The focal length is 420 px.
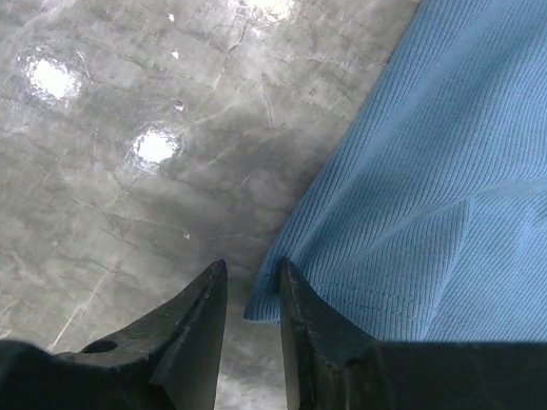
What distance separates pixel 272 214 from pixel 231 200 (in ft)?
0.050

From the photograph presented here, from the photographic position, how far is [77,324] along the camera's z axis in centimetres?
15.4

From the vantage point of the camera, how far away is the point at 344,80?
13.5 centimetres

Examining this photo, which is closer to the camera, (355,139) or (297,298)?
(297,298)

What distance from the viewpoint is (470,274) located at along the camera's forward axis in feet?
0.493

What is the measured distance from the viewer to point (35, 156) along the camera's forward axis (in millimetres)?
137

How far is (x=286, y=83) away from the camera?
0.441 feet

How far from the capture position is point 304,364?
0.201 ft

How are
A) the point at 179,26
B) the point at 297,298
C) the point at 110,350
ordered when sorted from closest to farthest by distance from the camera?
the point at 110,350
the point at 297,298
the point at 179,26

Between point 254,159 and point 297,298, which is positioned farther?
point 254,159

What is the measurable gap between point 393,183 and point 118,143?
0.092 meters

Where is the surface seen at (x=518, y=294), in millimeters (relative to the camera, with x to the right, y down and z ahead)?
(94, 34, 158)

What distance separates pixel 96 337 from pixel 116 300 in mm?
18

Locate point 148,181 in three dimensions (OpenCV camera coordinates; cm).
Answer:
(-4.3, -0.8, 14.1)

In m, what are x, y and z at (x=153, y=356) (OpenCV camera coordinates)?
(-0.020, 0.025, 0.067)

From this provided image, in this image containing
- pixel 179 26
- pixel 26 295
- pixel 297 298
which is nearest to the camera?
pixel 297 298

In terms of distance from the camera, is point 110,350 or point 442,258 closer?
point 110,350

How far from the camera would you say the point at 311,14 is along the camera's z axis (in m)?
0.129

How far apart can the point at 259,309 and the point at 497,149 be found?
97 millimetres

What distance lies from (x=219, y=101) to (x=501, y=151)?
92 millimetres

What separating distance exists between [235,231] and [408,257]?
61mm

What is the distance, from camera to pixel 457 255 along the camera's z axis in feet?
0.470

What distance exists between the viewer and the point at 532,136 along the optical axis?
0.134 m
